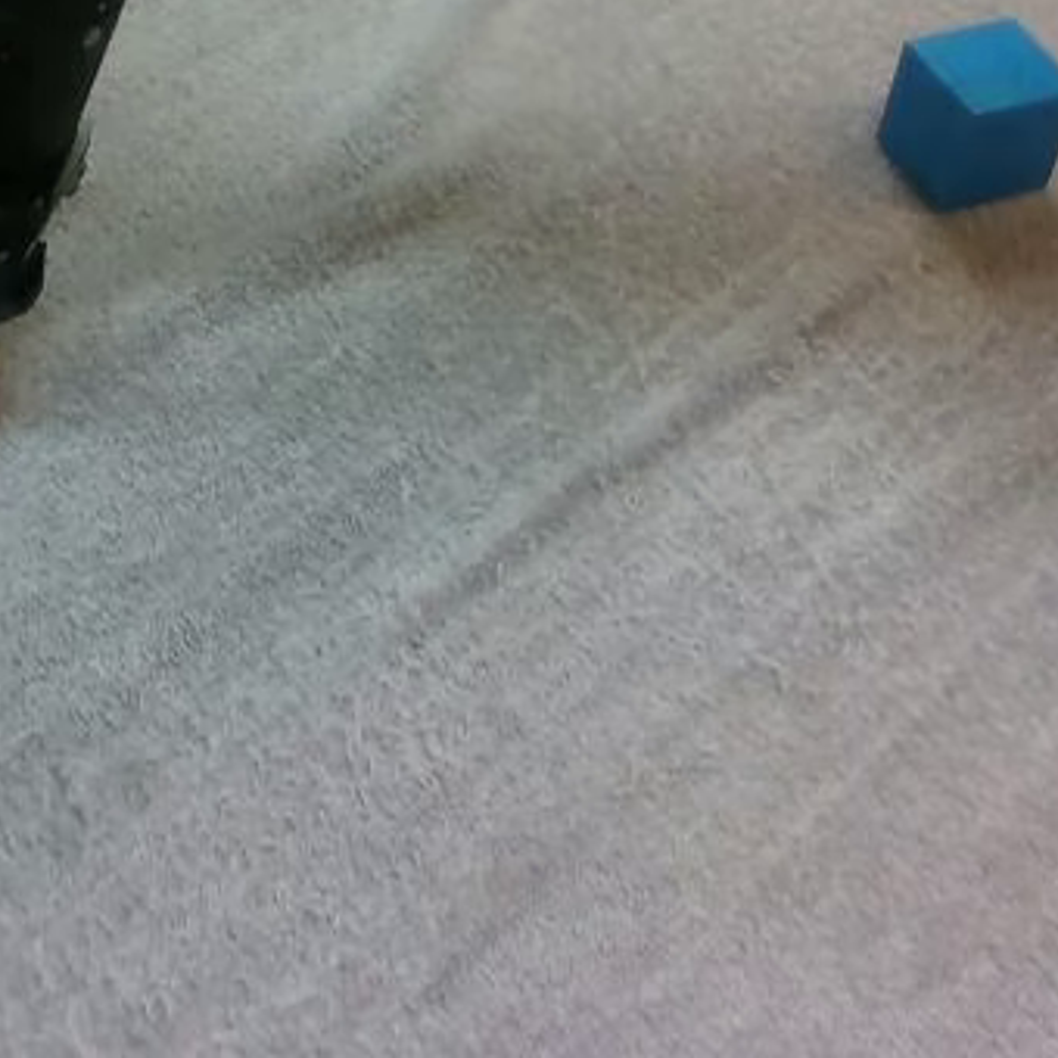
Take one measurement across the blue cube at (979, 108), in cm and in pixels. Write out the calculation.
Physical size: about 5.3 cm
Opposite edges: (960, 32), (1002, 198)
Size in pixels = sqrt((1002 - 960)^2 + (198 - 32)^2) = 171 px
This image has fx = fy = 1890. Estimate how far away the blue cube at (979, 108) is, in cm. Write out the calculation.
Distance = focal length * physical size / size in pixels = 1890 * 5.3 / 171 = 58.6 cm
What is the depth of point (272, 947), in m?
0.433
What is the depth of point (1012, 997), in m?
0.421
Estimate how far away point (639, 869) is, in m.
0.444
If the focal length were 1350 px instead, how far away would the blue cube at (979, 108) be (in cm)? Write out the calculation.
Distance = focal length * physical size / size in pixels = 1350 * 5.3 / 171 = 41.8 cm
